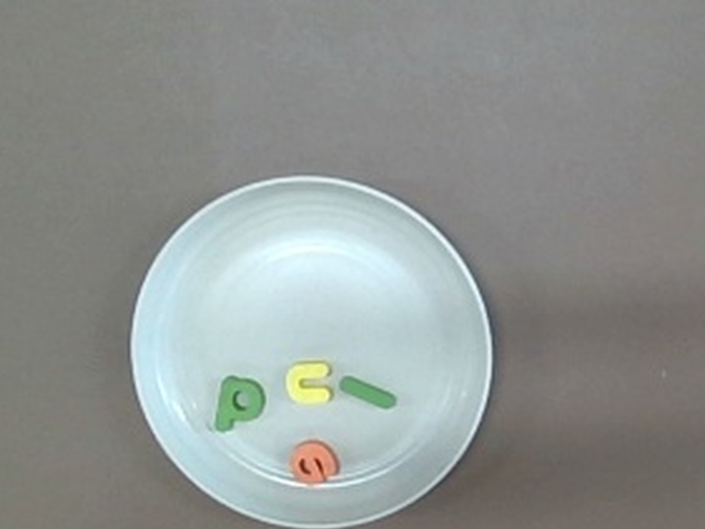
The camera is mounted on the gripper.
Q: please estimate depth for the beige plate @ (292, 282)
Measure in centimeters.
A: around 55.8 cm
Q: What distance separates the spot at pixel (116, 186) from the camera (centimeters)?
A: around 56.8 cm
Q: Estimate the camera's range to the spot at pixel (518, 159). Measure in centimeters.
A: around 53.8 cm
Q: How much distance separates the camera from the spot at pixel (6, 166) (centimeters)?
A: around 57.5 cm
Q: Work out how far the spot at pixel (304, 369) is from the camera's viewpoint. Measure in centimeters.
A: around 55.7 cm
Q: How much is the distance from the beige plate @ (292, 282) to the spot at pixel (116, 186) (centimeters)?
A: around 11.2 cm
Q: Determine the distance from the spot at pixel (6, 166) to the spot at pixel (317, 302). Measure in centimeters.
A: around 19.0 cm
